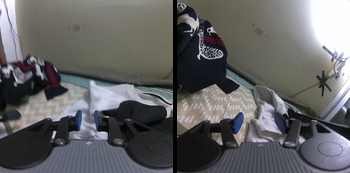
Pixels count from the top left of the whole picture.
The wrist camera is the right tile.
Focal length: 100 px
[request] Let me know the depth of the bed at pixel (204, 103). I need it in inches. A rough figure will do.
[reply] 7 inches
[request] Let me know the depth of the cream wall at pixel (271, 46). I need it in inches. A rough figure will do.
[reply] 17 inches
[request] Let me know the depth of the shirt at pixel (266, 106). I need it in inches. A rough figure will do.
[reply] 11 inches
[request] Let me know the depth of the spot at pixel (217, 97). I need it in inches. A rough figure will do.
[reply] 8 inches
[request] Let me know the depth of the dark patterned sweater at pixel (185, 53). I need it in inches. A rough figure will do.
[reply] 4 inches
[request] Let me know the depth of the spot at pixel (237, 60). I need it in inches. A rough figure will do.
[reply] 17 inches
